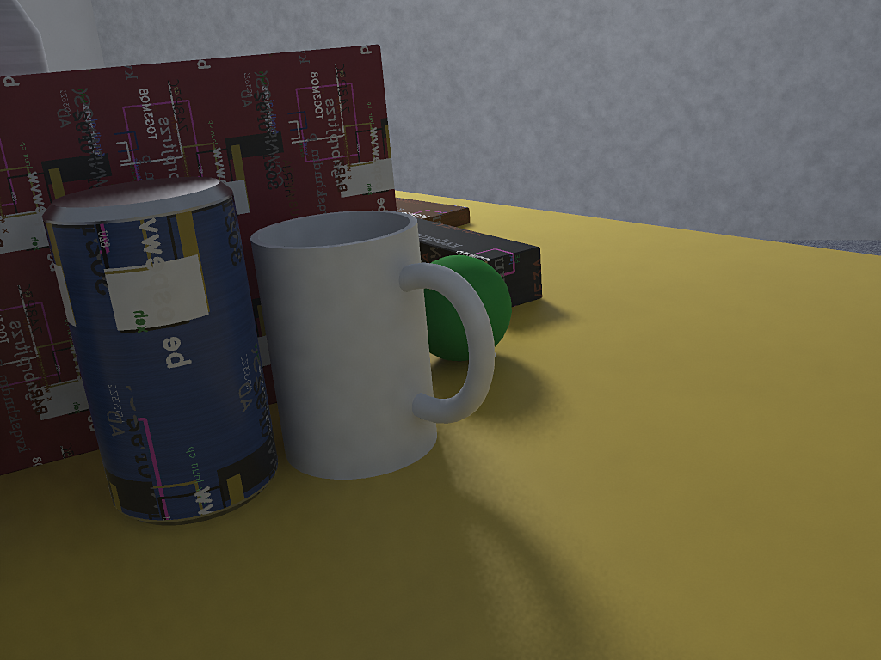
Does the point at (539, 418) appear closer to the camera than the mug at (360, 341) in this picture? Reply YES or NO.

NO

Work out whether the point at (646, 11) or the point at (200, 330) is the more distant one.

The point at (646, 11)

Need to know the nearer one: the point at (505, 65) or the can at (165, 345).

The can at (165, 345)

Compute the norm of the vector from the point at (646, 11) to the can at (165, 345). In millimeters, please. Roughly is fine. Write numbers in words.

Three thousand five hundred eighty-three millimetres

Estimate how far from the lens the point at (62, 229) is. In millimeters, please. Roughly is fine. Write numbers in words.

Two hundred seventy-two millimetres

How far into the scene is the point at (725, 470), counting from the camera, in millimeters? Roughly is fine. Write numbers in words.

Three hundred fifteen millimetres

The point at (703, 516) — depth, in millimeters? Roughly is fine. Write numbers in words.

Two hundred eighty-seven millimetres

In the actual world, the mug at (360, 341) is how far from the point at (725, 470), in millimeters? Roughly is fine. Write numbers in words.

One hundred forty-nine millimetres

